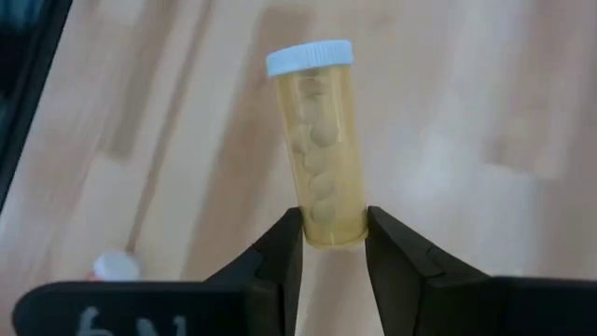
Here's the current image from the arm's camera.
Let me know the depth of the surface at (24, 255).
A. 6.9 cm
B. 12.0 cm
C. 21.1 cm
C

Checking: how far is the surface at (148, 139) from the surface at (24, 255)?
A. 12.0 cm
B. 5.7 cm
A

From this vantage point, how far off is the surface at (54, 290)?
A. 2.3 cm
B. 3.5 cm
B

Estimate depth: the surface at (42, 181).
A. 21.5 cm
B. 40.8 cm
A

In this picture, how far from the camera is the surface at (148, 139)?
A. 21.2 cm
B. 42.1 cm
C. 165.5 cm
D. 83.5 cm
A

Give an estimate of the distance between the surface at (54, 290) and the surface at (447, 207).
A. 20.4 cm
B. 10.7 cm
A

